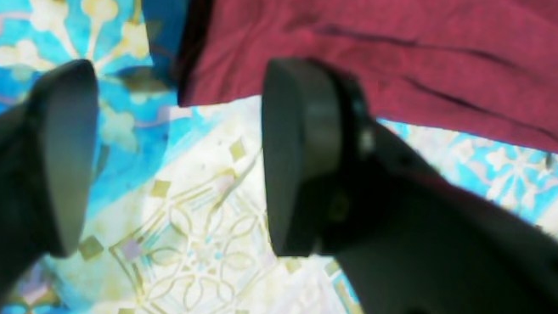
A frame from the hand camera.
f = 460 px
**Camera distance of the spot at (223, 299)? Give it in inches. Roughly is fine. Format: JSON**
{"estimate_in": 8}

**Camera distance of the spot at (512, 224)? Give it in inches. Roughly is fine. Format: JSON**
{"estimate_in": 3}

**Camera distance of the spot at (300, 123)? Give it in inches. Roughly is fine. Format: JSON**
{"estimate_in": 3}

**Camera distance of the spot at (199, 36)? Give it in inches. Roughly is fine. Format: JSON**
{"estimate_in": 6}

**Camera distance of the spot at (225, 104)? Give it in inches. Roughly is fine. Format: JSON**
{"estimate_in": 7}

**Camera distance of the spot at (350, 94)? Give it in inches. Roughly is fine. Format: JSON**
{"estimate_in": 4}

